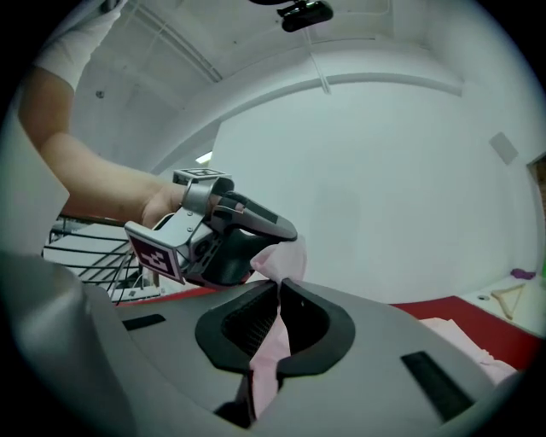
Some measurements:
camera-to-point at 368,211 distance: 19 inches
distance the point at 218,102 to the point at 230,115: 11 inches
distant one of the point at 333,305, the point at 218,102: the point at 218,102
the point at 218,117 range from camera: 40 inches
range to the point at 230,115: 40 inches
